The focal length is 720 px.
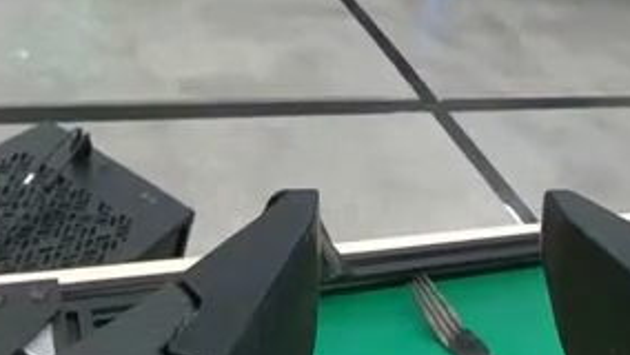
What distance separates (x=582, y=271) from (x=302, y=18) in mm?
2588

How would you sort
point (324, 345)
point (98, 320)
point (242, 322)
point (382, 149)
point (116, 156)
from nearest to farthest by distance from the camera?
point (242, 322) → point (98, 320) → point (324, 345) → point (116, 156) → point (382, 149)

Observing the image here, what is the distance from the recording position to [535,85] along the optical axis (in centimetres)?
267.1

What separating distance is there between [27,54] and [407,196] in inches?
44.58

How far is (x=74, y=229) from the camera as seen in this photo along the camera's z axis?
2.700 ft

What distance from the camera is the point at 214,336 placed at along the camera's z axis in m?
0.066

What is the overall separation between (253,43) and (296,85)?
10.01 inches

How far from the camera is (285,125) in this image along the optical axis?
6.799 ft

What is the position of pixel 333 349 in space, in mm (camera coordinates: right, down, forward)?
(12, 102, 445)

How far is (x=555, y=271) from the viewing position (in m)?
0.100

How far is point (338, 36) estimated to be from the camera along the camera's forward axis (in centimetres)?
256.9

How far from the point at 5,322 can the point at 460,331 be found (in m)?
0.266

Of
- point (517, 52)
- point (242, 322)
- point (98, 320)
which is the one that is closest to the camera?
point (242, 322)

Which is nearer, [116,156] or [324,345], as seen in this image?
[324,345]

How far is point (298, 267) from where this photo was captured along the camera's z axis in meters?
0.089

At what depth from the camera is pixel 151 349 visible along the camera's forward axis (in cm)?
6.4

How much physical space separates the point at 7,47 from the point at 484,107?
59.14 inches

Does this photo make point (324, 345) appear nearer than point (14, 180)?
Yes

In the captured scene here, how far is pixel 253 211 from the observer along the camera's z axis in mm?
1775

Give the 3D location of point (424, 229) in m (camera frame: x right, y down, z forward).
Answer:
(0.287, 0.132, 1.872)

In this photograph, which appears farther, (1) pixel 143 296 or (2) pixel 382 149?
(2) pixel 382 149

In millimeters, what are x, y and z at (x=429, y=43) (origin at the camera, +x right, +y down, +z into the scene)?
(443, -519, 2719)

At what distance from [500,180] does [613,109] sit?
0.846 m
